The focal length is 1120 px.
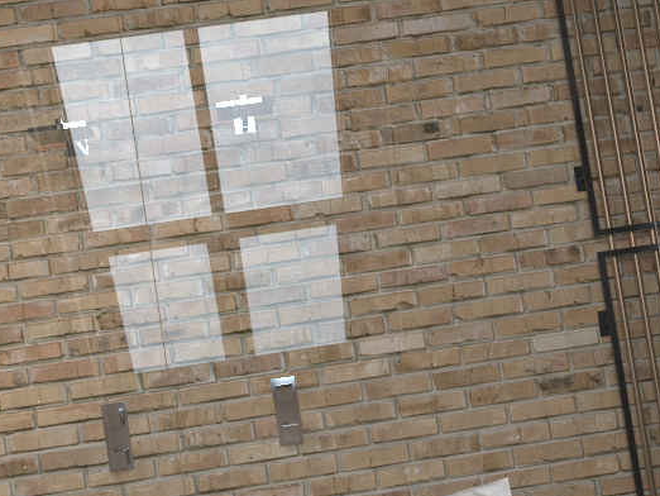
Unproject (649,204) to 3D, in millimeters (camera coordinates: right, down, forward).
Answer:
(899, -121, 3185)

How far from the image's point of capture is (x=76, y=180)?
10.1 ft

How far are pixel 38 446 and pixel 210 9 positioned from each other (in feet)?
4.25

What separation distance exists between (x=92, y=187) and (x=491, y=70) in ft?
3.81

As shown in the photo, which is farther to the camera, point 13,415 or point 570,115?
point 570,115

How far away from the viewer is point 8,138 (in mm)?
3092

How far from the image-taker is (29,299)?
3043mm

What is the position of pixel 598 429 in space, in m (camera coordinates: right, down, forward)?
(0.75, 0.50, 3.10)

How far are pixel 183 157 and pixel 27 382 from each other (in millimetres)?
750

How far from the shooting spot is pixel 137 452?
9.88 ft

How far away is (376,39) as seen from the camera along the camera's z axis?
319cm

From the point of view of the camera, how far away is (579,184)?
3179 mm

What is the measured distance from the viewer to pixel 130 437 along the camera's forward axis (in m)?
3.01

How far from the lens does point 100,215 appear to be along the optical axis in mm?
3083

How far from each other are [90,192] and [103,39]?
43 centimetres

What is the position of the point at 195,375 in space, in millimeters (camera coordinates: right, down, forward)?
(-368, 348, 3046)

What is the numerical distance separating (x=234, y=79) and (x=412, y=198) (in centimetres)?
60

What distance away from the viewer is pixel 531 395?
122 inches

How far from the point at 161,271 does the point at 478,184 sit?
3.01 feet

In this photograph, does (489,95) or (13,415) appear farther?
(489,95)
